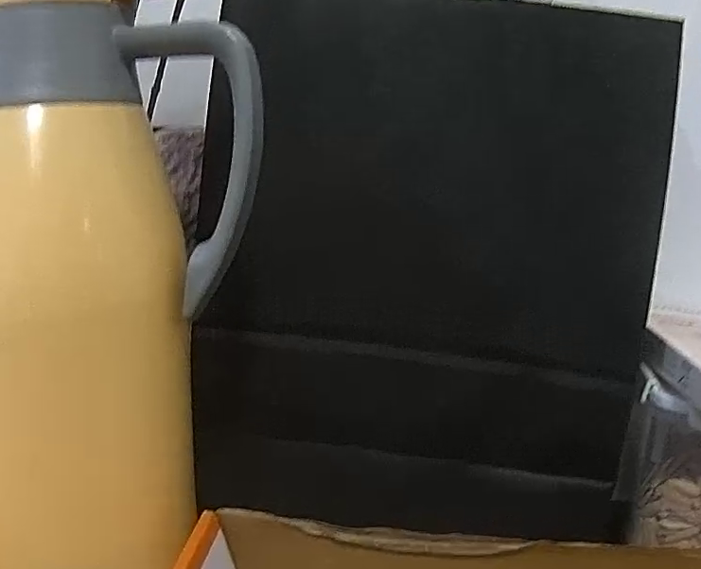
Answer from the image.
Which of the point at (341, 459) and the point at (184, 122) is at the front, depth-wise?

the point at (341, 459)

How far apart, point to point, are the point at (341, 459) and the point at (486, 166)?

approximately 186 mm

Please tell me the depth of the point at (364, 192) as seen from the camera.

approximately 384 mm

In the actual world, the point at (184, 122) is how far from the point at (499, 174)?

approximately 234 mm

